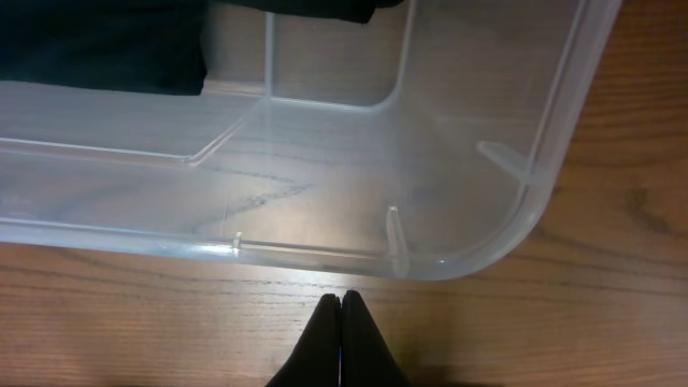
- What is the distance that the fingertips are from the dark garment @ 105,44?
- 16.9 centimeters
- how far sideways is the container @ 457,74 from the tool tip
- right by 6.6 centimeters
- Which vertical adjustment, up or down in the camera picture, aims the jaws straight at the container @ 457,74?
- up
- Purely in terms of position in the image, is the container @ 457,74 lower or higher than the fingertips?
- higher
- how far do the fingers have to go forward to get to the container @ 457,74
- 13.9 centimeters
